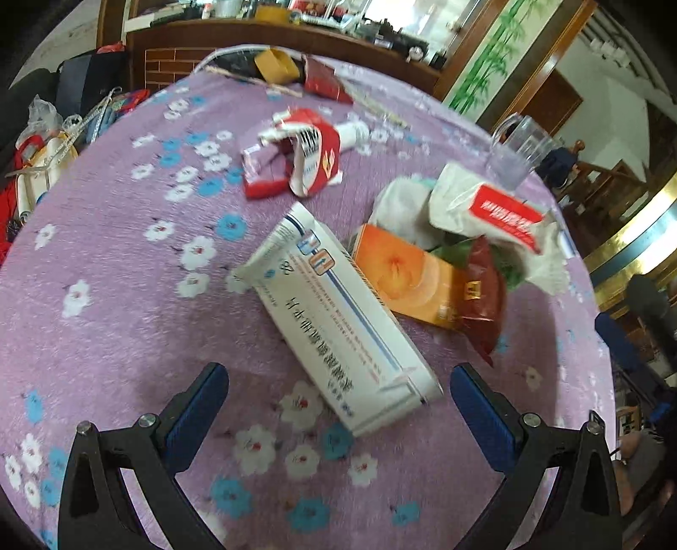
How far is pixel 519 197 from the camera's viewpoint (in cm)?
41.5

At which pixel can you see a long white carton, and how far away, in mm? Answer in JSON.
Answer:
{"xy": [339, 322], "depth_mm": 132}

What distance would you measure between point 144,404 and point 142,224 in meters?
0.120

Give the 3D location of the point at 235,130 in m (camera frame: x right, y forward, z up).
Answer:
(-0.107, 0.219, 0.168)

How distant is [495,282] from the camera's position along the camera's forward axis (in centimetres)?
14.2

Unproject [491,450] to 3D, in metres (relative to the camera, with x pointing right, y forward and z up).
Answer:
(0.052, 0.065, -0.054)

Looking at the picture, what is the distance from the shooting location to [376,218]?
0.186m

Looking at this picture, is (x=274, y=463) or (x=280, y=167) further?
(x=280, y=167)

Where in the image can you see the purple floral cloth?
(106, 262)

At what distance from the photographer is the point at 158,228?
0.477 ft

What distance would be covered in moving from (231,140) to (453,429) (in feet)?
1.018

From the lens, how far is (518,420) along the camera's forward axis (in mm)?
61

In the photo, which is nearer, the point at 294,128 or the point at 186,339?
the point at 186,339

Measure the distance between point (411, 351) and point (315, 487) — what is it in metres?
0.090

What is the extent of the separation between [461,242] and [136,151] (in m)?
0.299

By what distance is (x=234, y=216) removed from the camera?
17.0 centimetres

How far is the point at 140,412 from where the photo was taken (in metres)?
0.096

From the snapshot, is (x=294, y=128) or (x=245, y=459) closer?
(x=245, y=459)

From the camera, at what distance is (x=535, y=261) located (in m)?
0.142
